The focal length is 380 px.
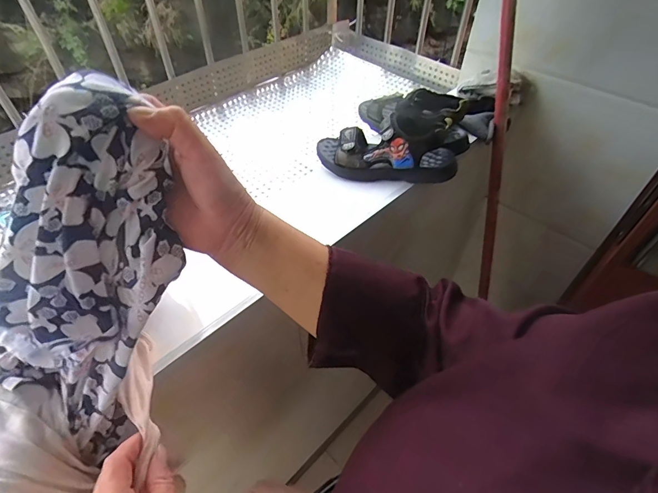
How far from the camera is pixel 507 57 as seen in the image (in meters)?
0.578

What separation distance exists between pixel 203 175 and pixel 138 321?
0.378ft

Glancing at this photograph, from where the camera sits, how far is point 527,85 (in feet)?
2.303

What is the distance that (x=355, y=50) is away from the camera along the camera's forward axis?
115.6cm

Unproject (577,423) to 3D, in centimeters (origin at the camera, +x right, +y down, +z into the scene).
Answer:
(11.6, 8.3, 17.7)

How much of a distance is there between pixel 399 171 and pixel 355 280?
29.9 cm

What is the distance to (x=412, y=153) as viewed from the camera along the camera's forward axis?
22.14 inches

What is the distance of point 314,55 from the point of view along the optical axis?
46.60 inches

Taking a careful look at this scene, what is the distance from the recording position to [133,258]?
0.262 meters

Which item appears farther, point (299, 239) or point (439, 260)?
point (439, 260)

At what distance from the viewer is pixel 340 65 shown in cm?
119.4

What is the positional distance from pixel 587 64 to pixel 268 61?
0.842 meters

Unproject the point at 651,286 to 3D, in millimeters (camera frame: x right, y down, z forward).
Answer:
(468, 58, 548)

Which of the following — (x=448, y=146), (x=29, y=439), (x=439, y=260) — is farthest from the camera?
(x=439, y=260)

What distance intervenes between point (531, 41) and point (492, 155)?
18.3 centimetres

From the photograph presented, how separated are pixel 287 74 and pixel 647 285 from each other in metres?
1.032

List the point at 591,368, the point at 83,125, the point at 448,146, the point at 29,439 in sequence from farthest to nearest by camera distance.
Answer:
the point at 448,146 → the point at 29,439 → the point at 83,125 → the point at 591,368

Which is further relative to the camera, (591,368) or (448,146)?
(448,146)

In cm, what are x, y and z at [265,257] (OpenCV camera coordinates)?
(-4.9, 0.9, 29.2)

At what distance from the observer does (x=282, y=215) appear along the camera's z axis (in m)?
0.850

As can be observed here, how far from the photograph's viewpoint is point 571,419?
0.587ft

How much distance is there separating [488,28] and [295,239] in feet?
1.975

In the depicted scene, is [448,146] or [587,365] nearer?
[587,365]
